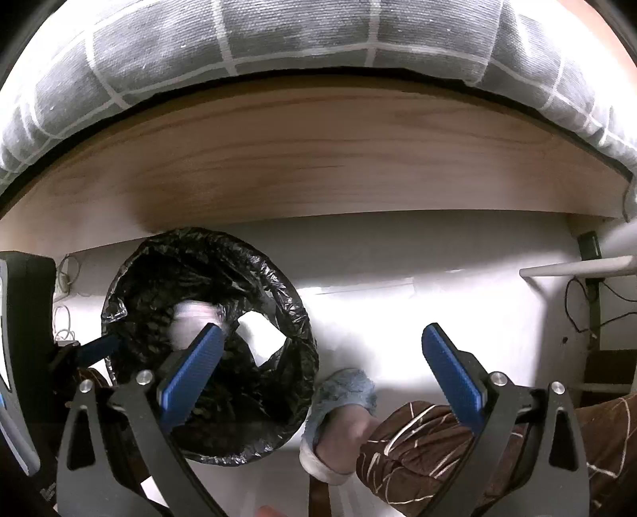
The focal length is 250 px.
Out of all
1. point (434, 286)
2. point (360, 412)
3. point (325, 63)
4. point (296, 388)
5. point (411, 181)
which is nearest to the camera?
point (325, 63)

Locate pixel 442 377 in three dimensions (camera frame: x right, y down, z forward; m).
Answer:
(0.048, 0.048, 0.084)

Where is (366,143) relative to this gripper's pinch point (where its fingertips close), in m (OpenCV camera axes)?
(0.025, -0.111, 0.014)

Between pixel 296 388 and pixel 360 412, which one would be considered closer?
pixel 296 388

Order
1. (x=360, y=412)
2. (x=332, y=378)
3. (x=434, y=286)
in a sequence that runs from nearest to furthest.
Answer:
(x=360, y=412) < (x=332, y=378) < (x=434, y=286)

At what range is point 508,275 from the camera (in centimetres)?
52.5

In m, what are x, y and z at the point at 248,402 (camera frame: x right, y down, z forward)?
(-0.110, 0.206, 0.299)

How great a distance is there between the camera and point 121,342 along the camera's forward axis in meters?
0.227

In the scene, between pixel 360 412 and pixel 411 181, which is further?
pixel 360 412

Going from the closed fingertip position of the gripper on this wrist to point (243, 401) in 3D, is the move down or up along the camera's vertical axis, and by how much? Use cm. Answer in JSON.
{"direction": "down", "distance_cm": 17.5}

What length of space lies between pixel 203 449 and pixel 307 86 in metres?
0.353

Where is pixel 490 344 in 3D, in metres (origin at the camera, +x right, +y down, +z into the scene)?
(0.414, 0.214, 0.486)

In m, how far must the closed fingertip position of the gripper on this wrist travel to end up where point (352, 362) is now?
0.383

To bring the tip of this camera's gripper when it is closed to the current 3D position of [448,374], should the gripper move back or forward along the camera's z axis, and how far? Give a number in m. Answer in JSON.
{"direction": "back", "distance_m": 0.050}

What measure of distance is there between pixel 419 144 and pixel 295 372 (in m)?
0.235

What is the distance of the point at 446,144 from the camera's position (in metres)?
0.144

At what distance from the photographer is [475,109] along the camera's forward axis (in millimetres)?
105

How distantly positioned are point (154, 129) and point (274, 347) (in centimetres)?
42.8

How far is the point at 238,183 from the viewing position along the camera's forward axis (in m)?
0.175

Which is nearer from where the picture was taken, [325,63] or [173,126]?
[325,63]

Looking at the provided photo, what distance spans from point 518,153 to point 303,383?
0.939 ft

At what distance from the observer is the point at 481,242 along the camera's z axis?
0.537 meters

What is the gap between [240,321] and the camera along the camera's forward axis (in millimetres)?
446

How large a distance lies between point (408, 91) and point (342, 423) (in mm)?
392

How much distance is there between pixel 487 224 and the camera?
0.549 metres

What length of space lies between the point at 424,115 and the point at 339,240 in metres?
0.401

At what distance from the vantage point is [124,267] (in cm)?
22.7
